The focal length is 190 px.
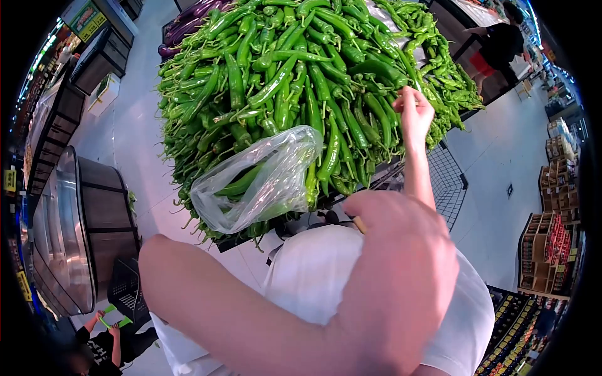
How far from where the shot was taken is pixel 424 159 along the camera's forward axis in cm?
32.6

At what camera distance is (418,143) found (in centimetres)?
31.4

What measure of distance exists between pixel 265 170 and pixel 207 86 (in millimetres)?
272

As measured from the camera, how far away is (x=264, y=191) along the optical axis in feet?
1.085

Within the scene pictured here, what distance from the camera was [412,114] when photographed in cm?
29.4

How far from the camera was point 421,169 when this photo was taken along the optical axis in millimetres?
330

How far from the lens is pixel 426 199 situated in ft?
1.131

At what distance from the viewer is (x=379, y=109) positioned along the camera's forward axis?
19.34 inches

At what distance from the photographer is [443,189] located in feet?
3.505

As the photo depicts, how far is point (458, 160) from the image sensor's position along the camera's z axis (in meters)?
1.576

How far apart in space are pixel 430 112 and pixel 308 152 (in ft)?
0.834

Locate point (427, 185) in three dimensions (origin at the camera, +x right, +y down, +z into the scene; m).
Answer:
(0.274, -0.001, 0.343)

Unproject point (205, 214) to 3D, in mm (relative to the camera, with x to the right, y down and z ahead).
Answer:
(-154, 47, 291)

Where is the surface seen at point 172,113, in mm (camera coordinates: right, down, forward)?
(-383, -221, 464)
